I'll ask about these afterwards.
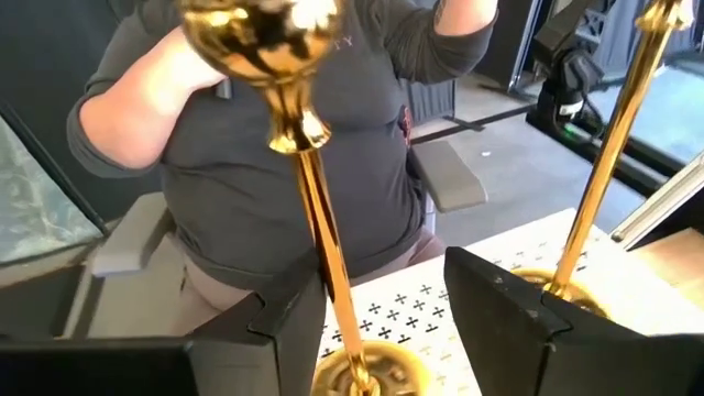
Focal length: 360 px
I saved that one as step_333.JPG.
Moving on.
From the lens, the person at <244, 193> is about 547 mm away.
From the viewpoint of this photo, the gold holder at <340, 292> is 99 mm away.
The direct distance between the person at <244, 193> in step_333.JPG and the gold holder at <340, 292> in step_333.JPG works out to 480 mm.
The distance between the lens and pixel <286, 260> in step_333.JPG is 550 mm.
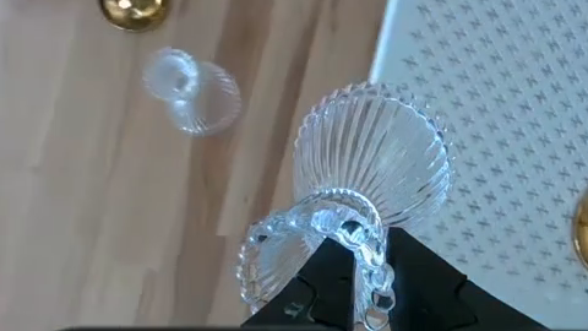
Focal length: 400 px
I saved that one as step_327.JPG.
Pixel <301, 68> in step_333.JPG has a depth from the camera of 61 mm.
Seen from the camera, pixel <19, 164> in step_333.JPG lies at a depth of 1595 mm.
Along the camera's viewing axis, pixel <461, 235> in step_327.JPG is 224 mm out.
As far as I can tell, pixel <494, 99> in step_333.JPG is 2267 mm from the camera.
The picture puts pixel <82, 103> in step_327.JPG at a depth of 400 mm.
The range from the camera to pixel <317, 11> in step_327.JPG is 394 mm.
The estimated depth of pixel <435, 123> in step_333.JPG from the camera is 2132 mm.
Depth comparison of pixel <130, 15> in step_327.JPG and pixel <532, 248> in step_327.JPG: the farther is pixel <130, 15> in step_327.JPG.
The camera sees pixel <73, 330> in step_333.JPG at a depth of 1460 mm.
